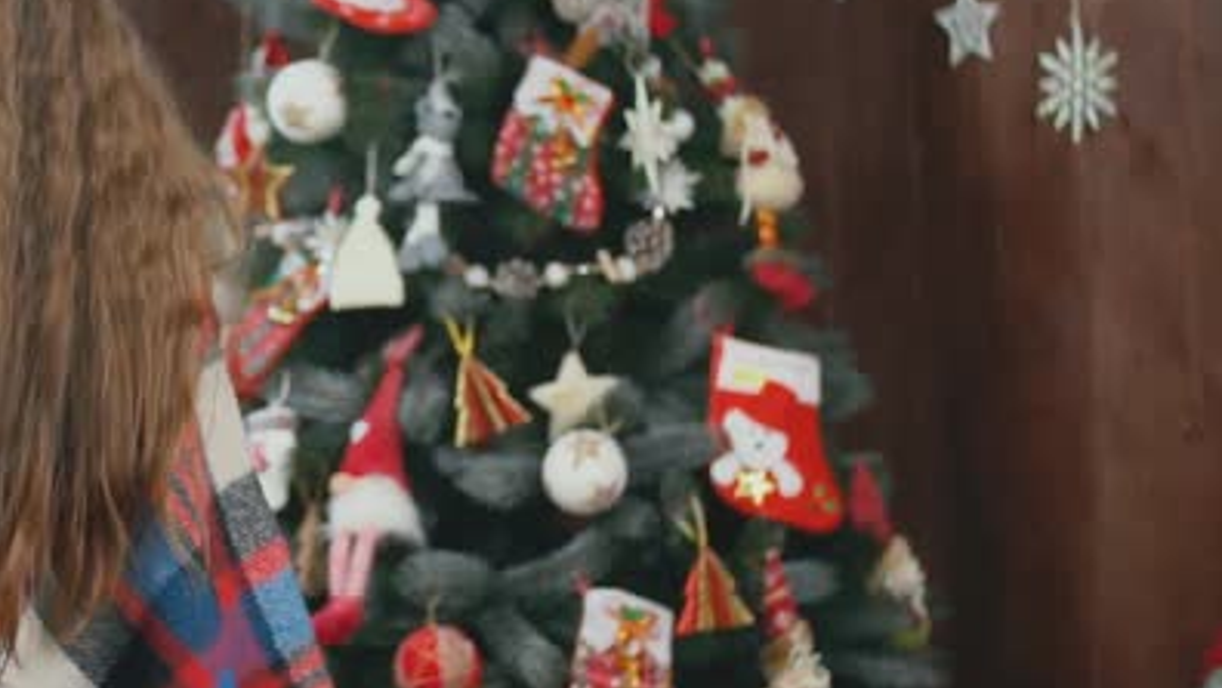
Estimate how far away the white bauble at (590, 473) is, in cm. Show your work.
Endpoints: (585, 428), (585, 517)
True span: about 9.6 cm
Span in the image = 517 - 428 = 89 px
Focal length: about 2640 px
Depth = focal length * true span / span in the image = 2640 * 9.6 / 89 = 284.8 cm
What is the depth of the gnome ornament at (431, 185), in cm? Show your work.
Endpoints: (416, 99), (442, 264)
True span: about 18.5 cm
Span in the image = sqrt((442 - 416)^2 + (264 - 99)^2) = 167 px
Depth = focal length * true span / span in the image = 2640 * 18.5 / 167 = 292.5 cm
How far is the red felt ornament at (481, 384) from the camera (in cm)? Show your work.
Endpoints: (471, 323), (481, 445)
True span: about 13.5 cm
Span in the image = sqrt((481 - 471)^2 + (445 - 323)^2) = 122 px
Depth = focal length * true span / span in the image = 2640 * 13.5 / 122 = 292.1 cm
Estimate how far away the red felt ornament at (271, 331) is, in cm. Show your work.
Endpoints: (320, 265), (232, 382)
True span: about 16.8 cm
Span in the image = sqrt((320 - 232)^2 + (382 - 265)^2) = 146 px
Depth = focal length * true span / span in the image = 2640 * 16.8 / 146 = 303.8 cm
